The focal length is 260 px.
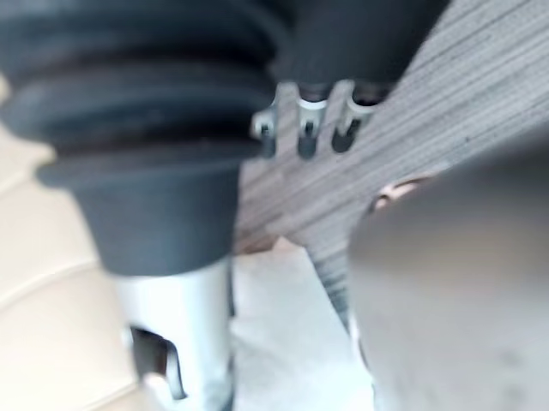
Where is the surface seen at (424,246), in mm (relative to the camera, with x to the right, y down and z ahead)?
(48, 10, 78)

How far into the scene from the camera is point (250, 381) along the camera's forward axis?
339mm

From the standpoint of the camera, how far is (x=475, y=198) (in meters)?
0.087

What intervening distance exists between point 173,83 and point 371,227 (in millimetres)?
119

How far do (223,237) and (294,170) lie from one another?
23.50 inches

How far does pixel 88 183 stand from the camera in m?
0.046

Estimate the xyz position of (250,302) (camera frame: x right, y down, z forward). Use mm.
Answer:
(-26, 139, 404)

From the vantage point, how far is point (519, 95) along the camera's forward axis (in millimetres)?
480

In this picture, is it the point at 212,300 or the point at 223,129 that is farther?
the point at 212,300

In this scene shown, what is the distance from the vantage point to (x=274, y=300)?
0.435 m

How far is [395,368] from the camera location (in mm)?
86

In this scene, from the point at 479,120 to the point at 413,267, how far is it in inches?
23.90

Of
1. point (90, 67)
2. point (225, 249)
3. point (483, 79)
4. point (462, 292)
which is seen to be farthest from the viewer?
point (483, 79)

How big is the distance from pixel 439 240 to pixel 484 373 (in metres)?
0.039

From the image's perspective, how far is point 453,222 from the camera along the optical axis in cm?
9.1

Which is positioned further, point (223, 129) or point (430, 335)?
point (430, 335)

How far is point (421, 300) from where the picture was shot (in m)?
0.070

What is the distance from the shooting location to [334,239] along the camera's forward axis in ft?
1.918

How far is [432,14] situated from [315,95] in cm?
5.8

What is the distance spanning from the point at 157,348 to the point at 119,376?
34.1 cm

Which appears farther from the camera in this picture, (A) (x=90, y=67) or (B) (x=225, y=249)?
(B) (x=225, y=249)

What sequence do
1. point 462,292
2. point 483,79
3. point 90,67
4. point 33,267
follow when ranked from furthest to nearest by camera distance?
1. point 483,79
2. point 33,267
3. point 462,292
4. point 90,67

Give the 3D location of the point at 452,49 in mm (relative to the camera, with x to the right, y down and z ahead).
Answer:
(394, -353, 539)
